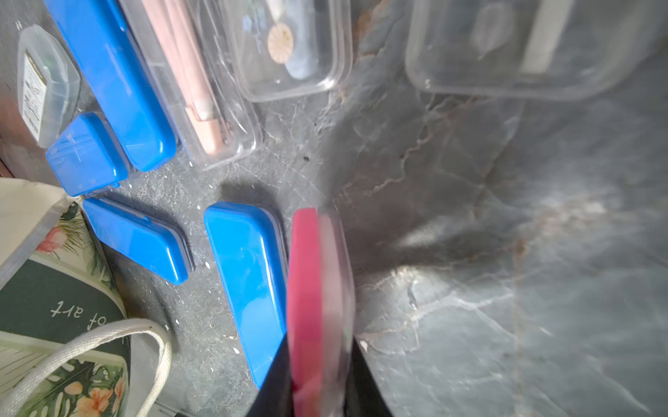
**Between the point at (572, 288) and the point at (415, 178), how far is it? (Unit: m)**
approximately 0.059 m

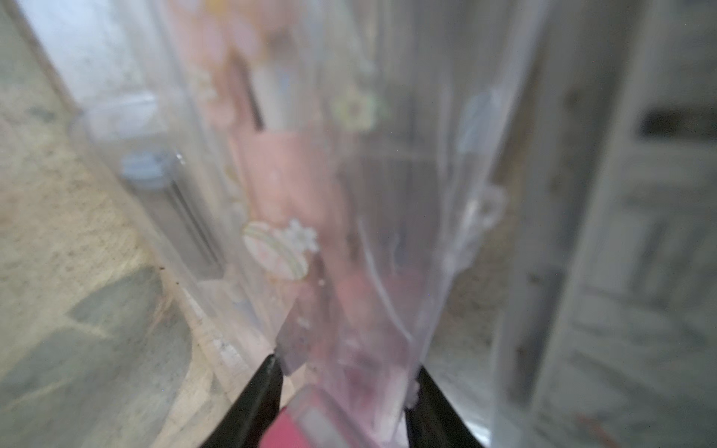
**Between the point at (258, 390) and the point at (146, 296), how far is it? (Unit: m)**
approximately 0.057 m

